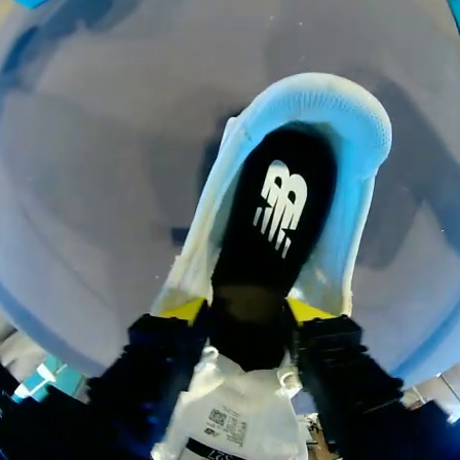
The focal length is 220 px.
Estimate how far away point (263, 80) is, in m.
0.149
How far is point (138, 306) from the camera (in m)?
0.195
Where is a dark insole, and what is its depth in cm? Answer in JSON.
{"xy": [285, 190], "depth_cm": 13.1}
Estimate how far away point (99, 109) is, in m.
0.145
